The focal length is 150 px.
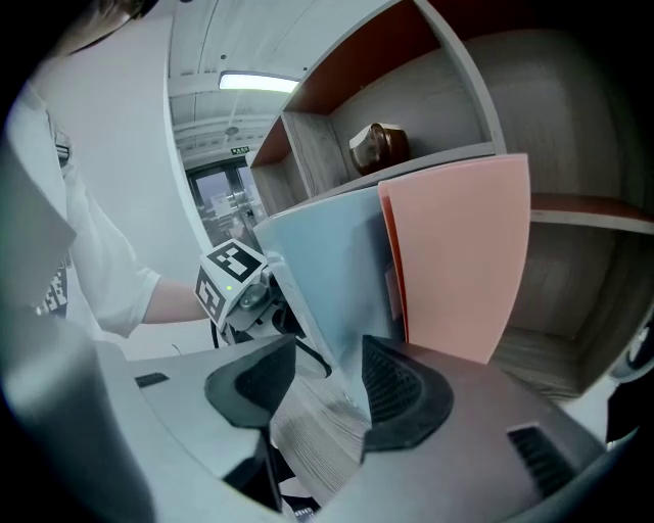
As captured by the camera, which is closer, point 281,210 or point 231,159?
point 281,210

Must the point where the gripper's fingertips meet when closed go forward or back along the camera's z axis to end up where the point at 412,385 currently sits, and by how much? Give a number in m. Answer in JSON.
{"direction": "back", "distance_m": 0.057}

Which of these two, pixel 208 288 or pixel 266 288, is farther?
pixel 266 288

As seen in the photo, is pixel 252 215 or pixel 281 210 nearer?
pixel 281 210

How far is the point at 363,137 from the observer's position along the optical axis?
19.6cm

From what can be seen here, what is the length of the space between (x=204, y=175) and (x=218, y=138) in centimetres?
94.2

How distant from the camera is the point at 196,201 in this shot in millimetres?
2657

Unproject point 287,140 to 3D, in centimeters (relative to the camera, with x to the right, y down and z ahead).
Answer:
(-12.4, -37.6, 40.3)

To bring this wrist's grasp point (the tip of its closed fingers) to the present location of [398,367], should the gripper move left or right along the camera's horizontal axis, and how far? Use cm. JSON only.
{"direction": "right", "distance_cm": 4.0}

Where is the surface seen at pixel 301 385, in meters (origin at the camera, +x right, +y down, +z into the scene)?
(-0.053, 0.264, 0.270)

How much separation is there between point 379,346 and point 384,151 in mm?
240

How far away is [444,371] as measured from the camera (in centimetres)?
4.6

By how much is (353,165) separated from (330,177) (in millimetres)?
71

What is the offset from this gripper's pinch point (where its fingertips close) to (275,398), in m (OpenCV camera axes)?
(-0.023, 0.027, -0.038)

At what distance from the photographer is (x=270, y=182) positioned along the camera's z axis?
0.559m

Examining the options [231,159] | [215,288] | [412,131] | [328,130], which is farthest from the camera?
[231,159]

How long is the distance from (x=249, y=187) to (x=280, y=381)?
4232 millimetres

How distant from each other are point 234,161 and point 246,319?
4289 mm

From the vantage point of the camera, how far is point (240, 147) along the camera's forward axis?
2367 mm

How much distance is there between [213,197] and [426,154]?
4.018 meters

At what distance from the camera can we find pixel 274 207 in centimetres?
58.6

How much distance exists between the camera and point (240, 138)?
2520 millimetres

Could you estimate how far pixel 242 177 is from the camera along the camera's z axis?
3201 mm

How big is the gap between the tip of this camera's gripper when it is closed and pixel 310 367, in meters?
0.055

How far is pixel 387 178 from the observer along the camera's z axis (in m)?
0.186

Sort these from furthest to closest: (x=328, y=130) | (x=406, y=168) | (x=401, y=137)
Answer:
(x=328, y=130), (x=401, y=137), (x=406, y=168)

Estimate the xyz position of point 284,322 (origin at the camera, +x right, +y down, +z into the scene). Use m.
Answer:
(-0.053, 0.076, 0.178)
